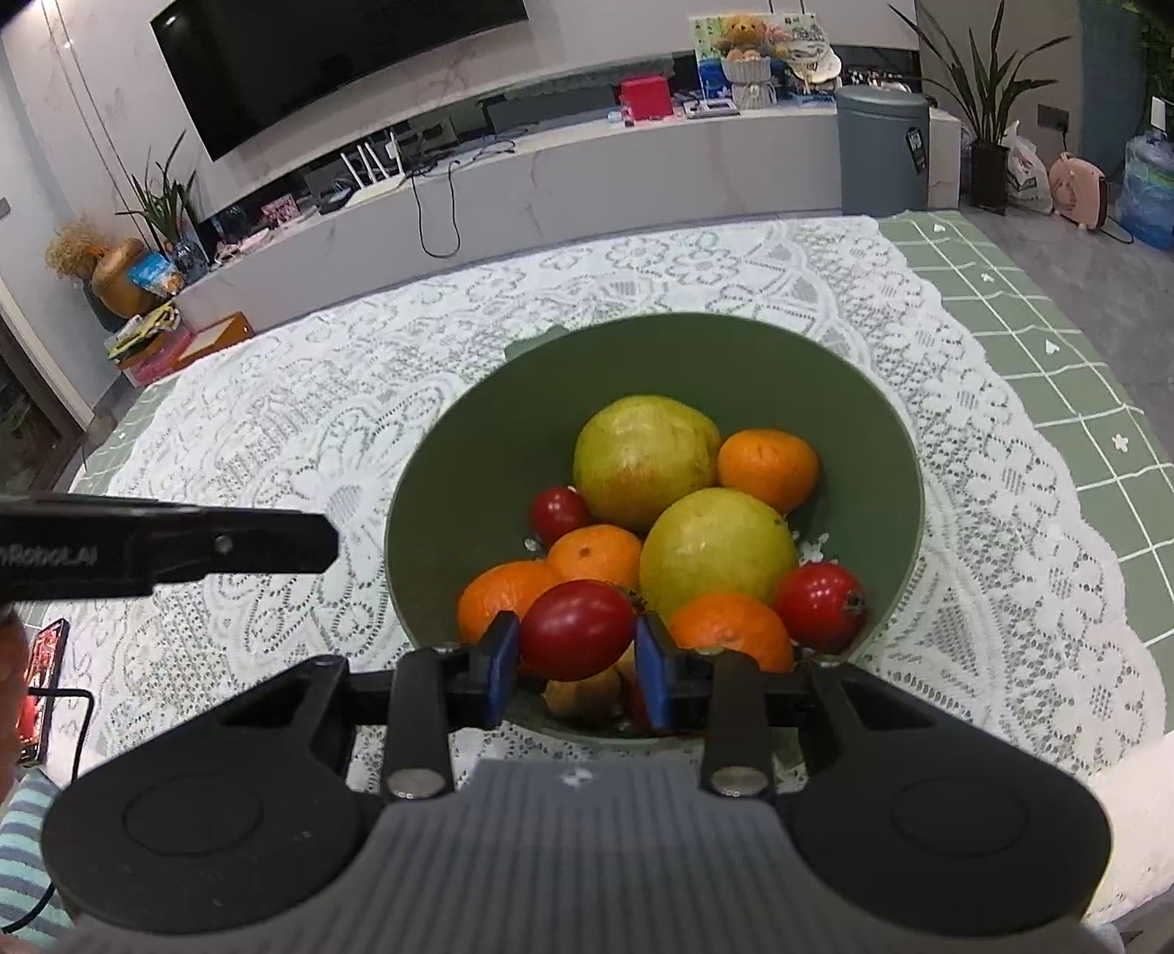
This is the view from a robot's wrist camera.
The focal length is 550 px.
How wide do my fingers need to spread to hold the red tomato at (580, 624)? Tell me briefly.
Roughly 2.6cm.
Okay, the red tomato at (580, 624) versus the big yellow-green fruit at (646, 452): which one's closer to the camera? Tell me briefly.
Pretty sure it's the red tomato.
